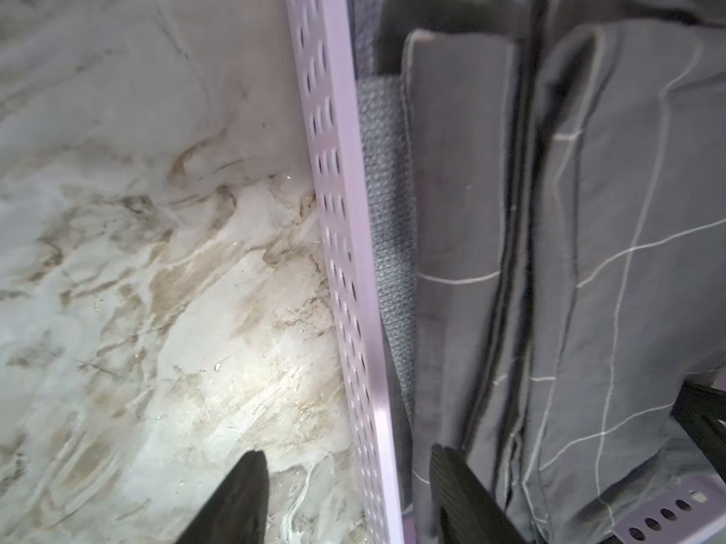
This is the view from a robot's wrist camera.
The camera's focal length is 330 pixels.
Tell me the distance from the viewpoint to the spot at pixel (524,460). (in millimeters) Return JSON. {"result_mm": 161}
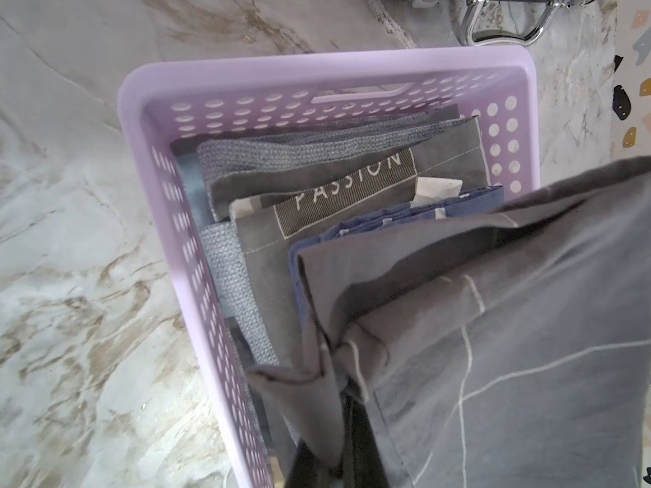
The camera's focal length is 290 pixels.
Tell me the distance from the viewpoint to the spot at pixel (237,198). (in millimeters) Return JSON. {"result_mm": 159}
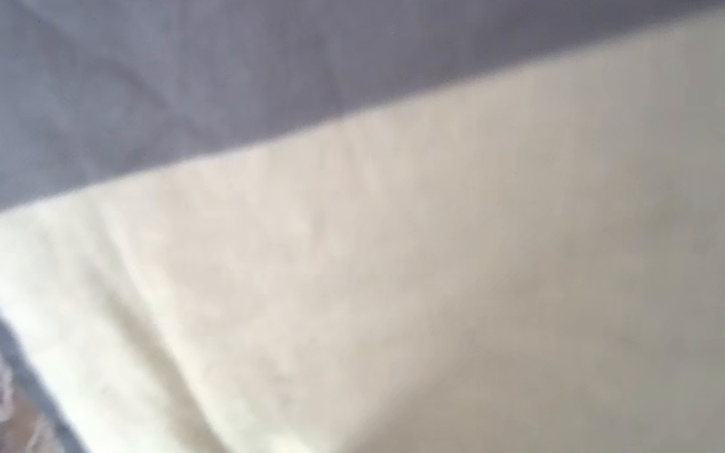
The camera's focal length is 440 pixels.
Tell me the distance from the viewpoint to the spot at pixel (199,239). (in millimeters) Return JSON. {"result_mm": 72}
